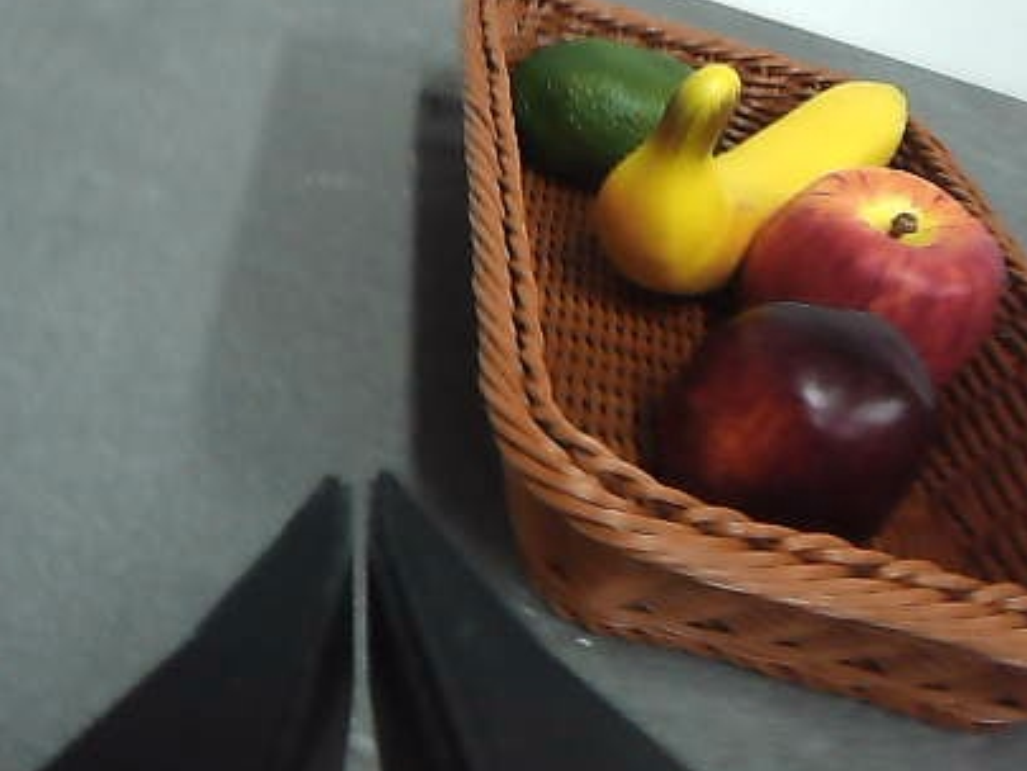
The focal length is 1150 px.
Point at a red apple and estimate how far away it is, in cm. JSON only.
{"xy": [876, 262], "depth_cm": 32.7}
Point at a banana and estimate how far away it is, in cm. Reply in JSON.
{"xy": [810, 143], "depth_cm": 40.6}
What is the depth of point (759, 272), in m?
0.36
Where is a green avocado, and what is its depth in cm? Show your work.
Pixel: (599, 105)
Edge pixels: (540, 168), (620, 42)
Span in pixels = √((620 - 540)² + (168 - 42)²) = 149 px
Physical span ≈ 5.5 cm
Depth = focal length · physical span / span in pixels = 1150 · 5.5 / 149 = 42.4 cm
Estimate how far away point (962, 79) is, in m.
0.77
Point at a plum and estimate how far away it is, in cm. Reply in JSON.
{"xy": [800, 414], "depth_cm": 26.7}
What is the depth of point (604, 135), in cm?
41.3
